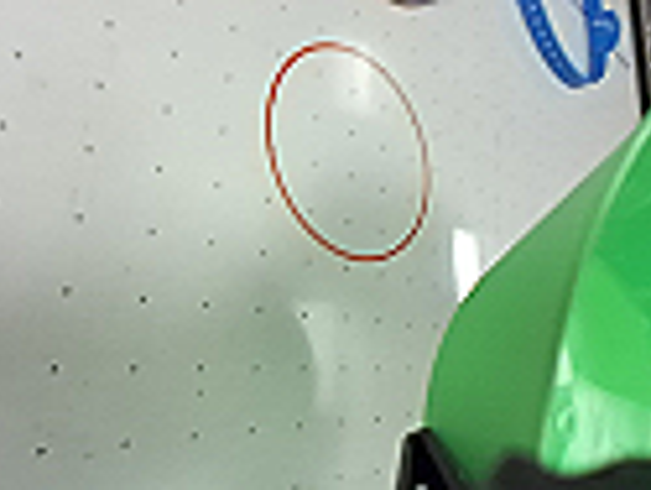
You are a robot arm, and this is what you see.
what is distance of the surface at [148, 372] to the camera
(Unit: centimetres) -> The surface at [148, 372] sits about 17.5 cm away.
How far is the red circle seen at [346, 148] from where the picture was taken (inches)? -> Depth: 9.8 in.
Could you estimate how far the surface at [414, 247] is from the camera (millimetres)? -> The camera is 271 mm from the surface at [414, 247].
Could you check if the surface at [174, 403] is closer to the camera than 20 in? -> yes
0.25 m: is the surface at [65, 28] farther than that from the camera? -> no
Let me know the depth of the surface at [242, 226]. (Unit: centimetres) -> It's 20.6 cm away.
